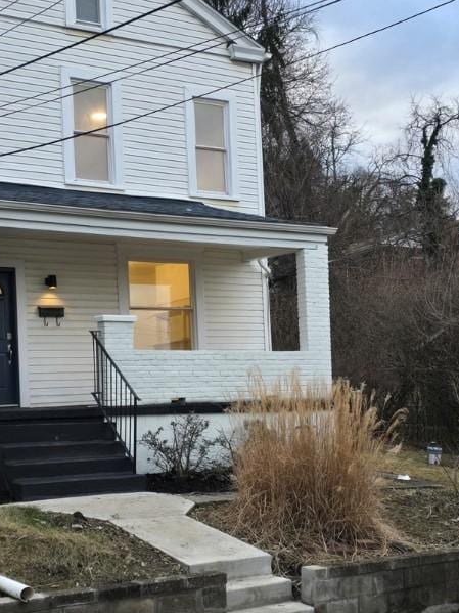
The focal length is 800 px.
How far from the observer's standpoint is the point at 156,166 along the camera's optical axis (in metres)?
13.2

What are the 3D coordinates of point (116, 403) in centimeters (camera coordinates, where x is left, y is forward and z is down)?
(142, 995, 121)

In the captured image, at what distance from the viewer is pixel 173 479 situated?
9.35 m

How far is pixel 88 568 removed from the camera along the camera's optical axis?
5299 millimetres

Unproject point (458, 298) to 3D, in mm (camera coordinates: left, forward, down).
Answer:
(-4331, 15267, -152)

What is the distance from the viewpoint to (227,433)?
1068 cm

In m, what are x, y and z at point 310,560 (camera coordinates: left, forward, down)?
(-0.62, 6.15, 1.95)

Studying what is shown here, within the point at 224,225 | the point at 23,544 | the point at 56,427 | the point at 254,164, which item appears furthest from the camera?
the point at 254,164

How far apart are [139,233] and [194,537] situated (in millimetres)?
5455

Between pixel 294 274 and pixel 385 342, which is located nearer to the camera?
pixel 385 342

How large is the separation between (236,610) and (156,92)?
32.0 feet

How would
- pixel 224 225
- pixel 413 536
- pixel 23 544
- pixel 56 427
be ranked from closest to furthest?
pixel 23 544 < pixel 413 536 < pixel 56 427 < pixel 224 225

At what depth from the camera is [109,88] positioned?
13023mm

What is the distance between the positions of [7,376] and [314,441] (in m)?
6.28

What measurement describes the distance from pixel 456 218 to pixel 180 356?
16.8 m

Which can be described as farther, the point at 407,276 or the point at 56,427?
the point at 407,276

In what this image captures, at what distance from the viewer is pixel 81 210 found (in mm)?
10394

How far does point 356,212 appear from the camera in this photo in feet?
83.1

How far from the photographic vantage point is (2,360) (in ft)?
37.9

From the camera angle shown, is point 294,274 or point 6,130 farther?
point 294,274

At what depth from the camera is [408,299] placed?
53.1 ft

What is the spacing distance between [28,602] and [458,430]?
12.2 metres

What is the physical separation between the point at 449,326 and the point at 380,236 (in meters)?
10.2
